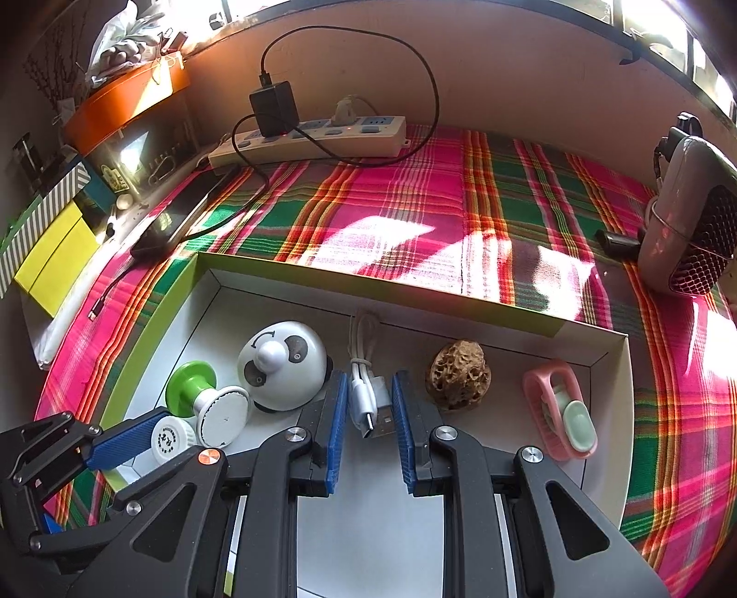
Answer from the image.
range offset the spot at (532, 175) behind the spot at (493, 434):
0.12 m
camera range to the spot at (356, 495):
0.10 m
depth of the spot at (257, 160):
0.29 m
